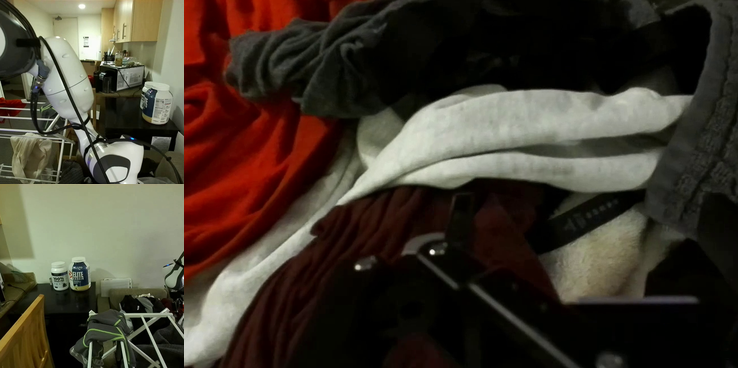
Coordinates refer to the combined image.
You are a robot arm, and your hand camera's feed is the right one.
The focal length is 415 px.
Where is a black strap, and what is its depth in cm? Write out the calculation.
Position in the image: (582, 221)
Opposite edges: (580, 203), (593, 229)
Size in the image = sqrt((593 - 580)^2 + (229 - 203)^2) = 29 px
True size: about 1.6 cm
Depth = focal length * true size / size in the image = 415 * 1.6 / 29 = 22.9 cm
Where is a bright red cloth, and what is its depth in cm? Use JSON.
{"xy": [229, 159], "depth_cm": 32.1}
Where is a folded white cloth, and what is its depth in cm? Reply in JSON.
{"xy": [540, 120], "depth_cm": 21.3}
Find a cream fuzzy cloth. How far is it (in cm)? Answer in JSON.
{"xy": [598, 261], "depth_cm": 22.4}
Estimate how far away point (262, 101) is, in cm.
31.8
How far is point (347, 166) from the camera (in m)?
0.28
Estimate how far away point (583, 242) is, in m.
0.23
